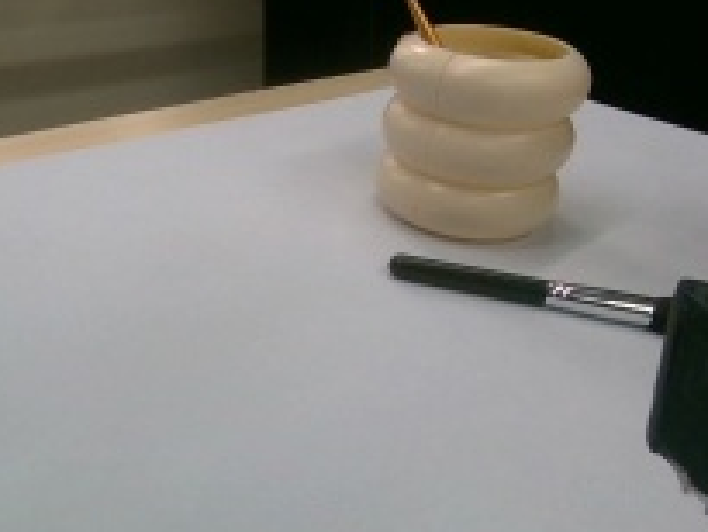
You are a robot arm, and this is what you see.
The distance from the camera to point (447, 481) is 26.5 cm.
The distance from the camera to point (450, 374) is 31.9 cm.
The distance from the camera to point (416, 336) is 34.0 cm.
